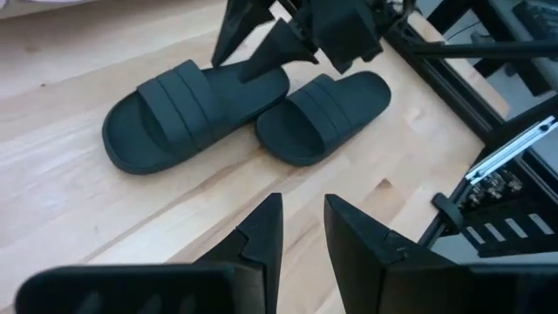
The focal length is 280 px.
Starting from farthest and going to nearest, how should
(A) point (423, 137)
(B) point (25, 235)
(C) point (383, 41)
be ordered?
(C) point (383, 41)
(A) point (423, 137)
(B) point (25, 235)

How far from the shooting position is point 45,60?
31.8 cm

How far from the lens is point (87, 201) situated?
275 mm

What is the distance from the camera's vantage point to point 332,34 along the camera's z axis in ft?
0.67

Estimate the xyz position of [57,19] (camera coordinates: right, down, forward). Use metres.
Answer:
(-0.275, -0.173, 0.344)

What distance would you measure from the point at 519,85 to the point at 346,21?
2.177 feet

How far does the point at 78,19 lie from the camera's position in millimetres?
354

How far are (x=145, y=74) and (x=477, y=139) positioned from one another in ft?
1.90

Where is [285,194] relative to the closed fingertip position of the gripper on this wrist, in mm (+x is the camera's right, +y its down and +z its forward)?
(-5, 24, 244)

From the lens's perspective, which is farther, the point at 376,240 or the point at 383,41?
the point at 383,41

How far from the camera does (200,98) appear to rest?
11.66 inches

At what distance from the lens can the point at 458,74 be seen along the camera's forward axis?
54.6 cm

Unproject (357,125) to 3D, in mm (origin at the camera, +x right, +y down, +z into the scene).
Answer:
(99, -46, 370)

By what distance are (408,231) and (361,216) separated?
356 millimetres

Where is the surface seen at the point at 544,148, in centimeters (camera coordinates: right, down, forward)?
(44.1, -1.9, 46.8)

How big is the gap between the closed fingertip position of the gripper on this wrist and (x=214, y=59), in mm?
197

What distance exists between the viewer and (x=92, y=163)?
291 mm

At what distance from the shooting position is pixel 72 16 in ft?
1.16

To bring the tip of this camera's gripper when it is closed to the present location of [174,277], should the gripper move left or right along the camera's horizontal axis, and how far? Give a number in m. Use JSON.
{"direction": "left", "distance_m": 0.024}

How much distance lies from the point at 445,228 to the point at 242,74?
1.219ft

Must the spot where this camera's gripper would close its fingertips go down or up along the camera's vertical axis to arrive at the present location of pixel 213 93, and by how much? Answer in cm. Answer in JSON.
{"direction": "up", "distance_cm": 9.0}

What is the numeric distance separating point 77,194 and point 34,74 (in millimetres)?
150

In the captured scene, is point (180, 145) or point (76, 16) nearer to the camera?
point (180, 145)

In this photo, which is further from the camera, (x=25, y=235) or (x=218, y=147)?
(x=218, y=147)

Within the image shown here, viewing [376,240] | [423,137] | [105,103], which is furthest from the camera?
[423,137]

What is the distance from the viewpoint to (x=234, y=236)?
0.234ft

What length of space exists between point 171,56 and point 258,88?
0.13m
